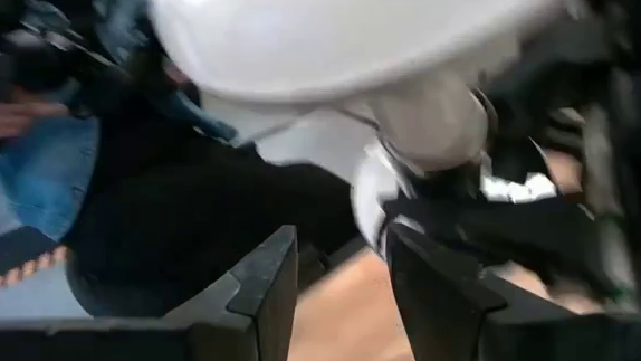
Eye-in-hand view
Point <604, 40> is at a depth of 136 millimetres.
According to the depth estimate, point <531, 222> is 123 millimetres from the camera.
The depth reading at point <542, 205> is 121 millimetres.
